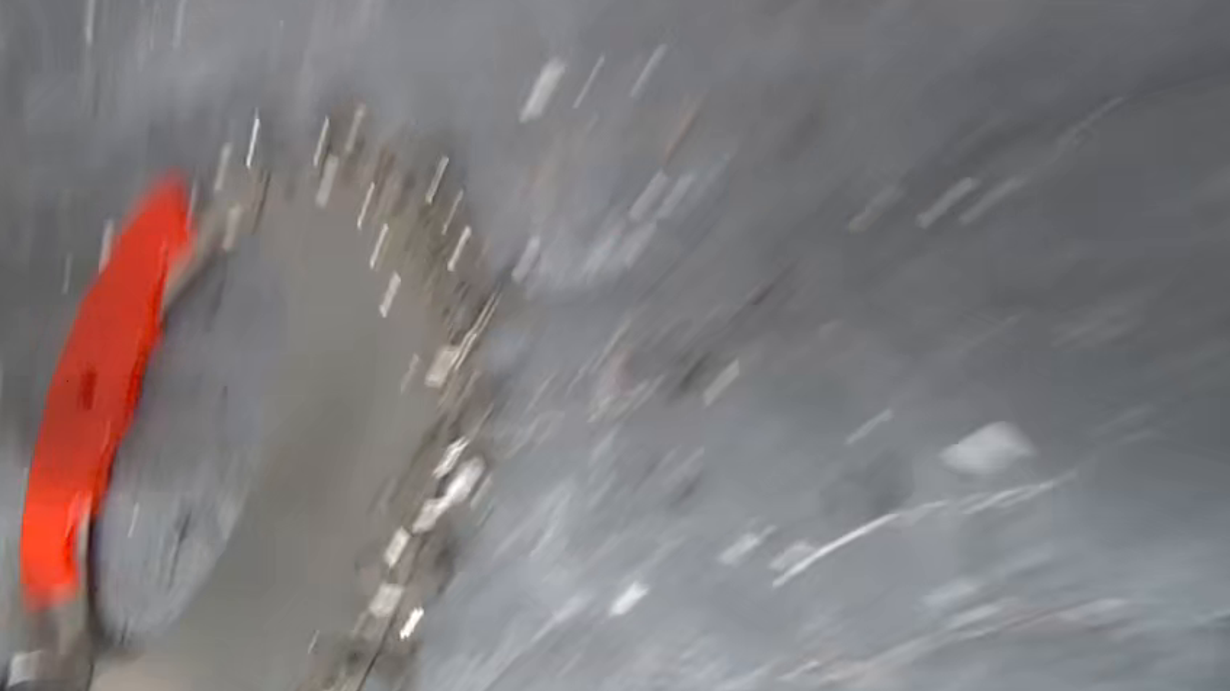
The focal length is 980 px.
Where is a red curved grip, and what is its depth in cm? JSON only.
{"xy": [119, 317], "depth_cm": 27.4}
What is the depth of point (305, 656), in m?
0.244
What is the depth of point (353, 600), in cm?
24.0
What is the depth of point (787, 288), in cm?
20.3
